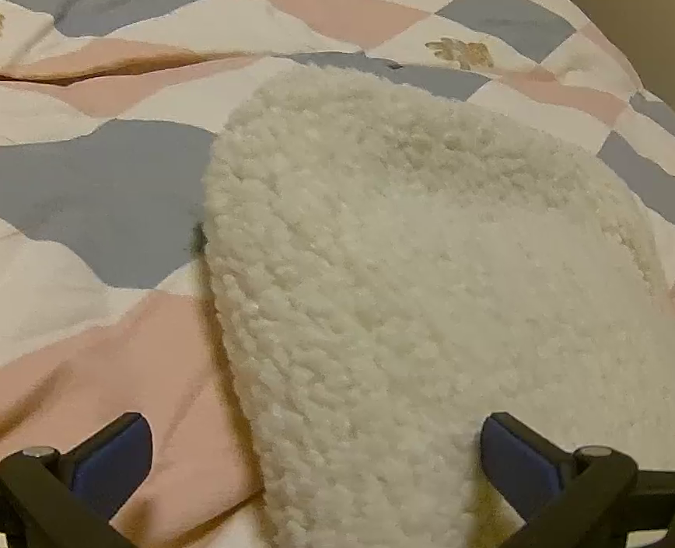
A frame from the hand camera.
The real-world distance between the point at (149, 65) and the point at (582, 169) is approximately 11.2 in.
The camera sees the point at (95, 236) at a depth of 9.5 in.
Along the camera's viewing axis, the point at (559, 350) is 7.3 in out.
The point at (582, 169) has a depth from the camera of 10.5 in.
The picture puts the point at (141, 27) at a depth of 15.4 in.
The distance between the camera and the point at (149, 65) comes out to 14.5 in.
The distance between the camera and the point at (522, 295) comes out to 7.8 in.
